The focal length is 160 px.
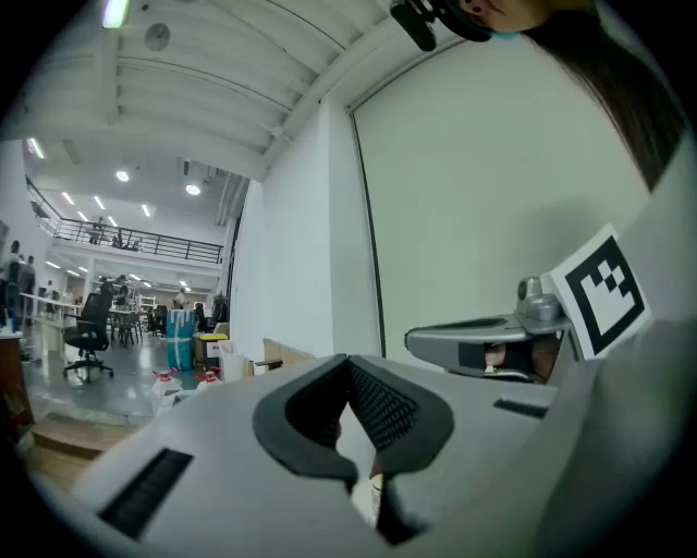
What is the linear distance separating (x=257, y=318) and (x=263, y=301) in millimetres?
181

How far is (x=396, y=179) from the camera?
2.166ft

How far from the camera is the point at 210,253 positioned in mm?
5257

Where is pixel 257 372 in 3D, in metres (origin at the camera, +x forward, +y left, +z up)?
(1.058, 0.689, -0.734)

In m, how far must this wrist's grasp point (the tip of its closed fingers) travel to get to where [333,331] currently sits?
0.399

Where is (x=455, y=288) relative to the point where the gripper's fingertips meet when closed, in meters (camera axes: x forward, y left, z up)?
(0.348, -0.329, 0.016)

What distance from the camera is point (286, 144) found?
136.2 cm

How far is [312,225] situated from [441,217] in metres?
0.543

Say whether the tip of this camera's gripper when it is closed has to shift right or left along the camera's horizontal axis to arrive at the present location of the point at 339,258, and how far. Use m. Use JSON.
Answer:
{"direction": "left", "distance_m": 0.038}

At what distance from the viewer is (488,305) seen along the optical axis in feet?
1.254

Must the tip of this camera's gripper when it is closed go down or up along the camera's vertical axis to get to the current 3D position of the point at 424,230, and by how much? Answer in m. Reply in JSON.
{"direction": "up", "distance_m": 0.221}

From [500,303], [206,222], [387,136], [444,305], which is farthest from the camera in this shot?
[206,222]

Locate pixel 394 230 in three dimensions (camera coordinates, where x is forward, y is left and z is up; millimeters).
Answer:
(640, -191, 187)

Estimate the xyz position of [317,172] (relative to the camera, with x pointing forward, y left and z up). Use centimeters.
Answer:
(68.8, 14.2, 48.6)

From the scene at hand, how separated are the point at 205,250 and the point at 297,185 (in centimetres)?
663.7

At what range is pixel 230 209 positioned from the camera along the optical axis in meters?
5.314

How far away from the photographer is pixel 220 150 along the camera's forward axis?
4.002 ft

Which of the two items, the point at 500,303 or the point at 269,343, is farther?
the point at 269,343

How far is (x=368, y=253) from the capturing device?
70.0cm

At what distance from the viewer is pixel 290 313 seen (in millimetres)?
758

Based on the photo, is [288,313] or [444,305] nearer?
[444,305]

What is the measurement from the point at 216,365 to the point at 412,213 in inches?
111.81

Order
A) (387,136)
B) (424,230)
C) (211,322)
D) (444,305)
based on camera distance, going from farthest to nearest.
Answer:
(211,322)
(387,136)
(424,230)
(444,305)

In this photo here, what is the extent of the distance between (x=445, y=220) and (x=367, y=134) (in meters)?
0.798

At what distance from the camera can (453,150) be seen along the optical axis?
1.599 ft

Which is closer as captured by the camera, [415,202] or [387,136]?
[415,202]

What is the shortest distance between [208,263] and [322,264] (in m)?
6.919
